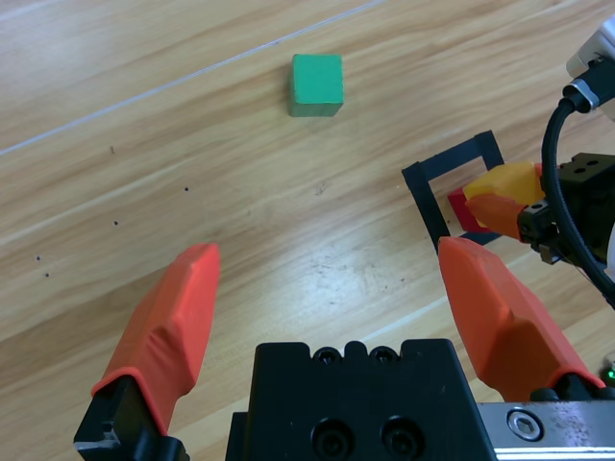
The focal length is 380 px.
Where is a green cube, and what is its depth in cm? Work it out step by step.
Pixel: (317, 84)
Opposite edges: (316, 54), (316, 116)
Apparent span = 116 - 54 = 62 px
Actual span ≈ 5.2 cm
Depth = focal length · actual span / apparent span = 380 · 5.2 / 62 = 31.9 cm
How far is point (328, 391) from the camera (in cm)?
7.0
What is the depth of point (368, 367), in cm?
7.5
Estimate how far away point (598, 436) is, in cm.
6.7
